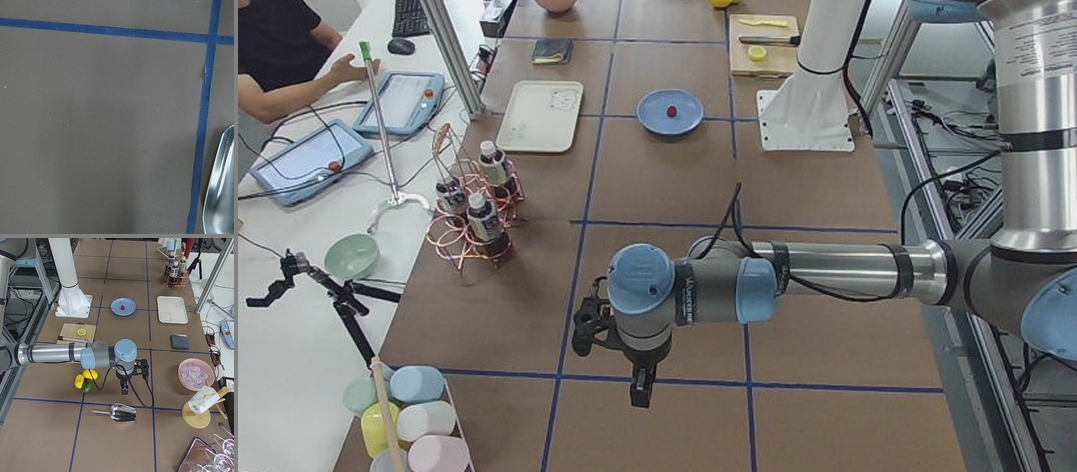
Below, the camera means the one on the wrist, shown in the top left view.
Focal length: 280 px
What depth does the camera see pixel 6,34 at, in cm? Maybe 35.2 centimetres.
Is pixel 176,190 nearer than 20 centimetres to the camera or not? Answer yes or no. no
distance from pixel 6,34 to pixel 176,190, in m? Roughly 0.277 metres.
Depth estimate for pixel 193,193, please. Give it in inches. Around 12.9 inches.
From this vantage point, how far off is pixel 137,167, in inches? Its depth is about 13.2 inches.
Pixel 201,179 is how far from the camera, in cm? Estimated at 32.5 centimetres.
